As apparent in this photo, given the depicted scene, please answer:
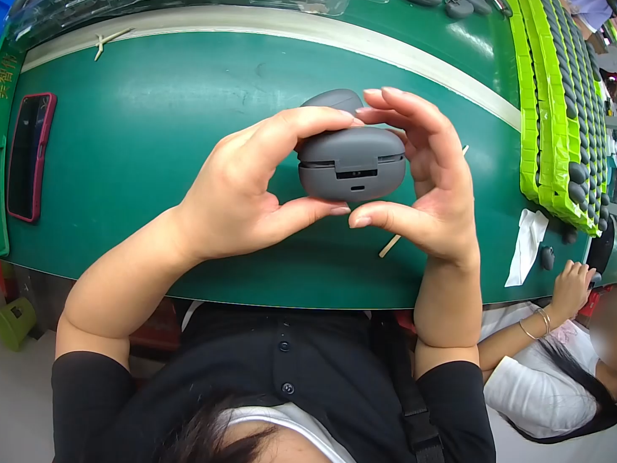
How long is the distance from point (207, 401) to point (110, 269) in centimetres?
13.1

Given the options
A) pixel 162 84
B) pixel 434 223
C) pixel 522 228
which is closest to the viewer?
pixel 434 223

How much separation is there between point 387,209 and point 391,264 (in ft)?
0.47

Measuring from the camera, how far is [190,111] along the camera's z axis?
0.22m

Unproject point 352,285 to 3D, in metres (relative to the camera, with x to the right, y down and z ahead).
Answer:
(0.052, 0.064, 0.297)

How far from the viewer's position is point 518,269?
0.36 m

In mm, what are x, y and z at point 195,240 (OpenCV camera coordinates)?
(-72, 5, 155)

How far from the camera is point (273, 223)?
162 millimetres

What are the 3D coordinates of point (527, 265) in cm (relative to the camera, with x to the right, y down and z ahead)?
(42.5, 5.8, 36.2)

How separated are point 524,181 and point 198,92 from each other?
47.4 centimetres

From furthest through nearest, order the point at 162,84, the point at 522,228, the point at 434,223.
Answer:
the point at 522,228 > the point at 162,84 > the point at 434,223

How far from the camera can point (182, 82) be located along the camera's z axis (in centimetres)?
20.7

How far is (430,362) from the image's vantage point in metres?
0.27

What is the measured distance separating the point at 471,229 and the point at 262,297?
222mm

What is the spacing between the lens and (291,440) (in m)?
0.16

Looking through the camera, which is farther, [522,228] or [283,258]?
[522,228]

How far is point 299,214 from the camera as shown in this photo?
0.552 feet

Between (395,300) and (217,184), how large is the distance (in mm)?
271

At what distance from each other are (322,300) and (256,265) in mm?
90

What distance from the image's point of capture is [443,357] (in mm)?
265

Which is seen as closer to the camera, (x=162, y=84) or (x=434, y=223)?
(x=434, y=223)

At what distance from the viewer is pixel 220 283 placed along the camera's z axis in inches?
10.42

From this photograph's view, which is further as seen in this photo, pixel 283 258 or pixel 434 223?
pixel 283 258
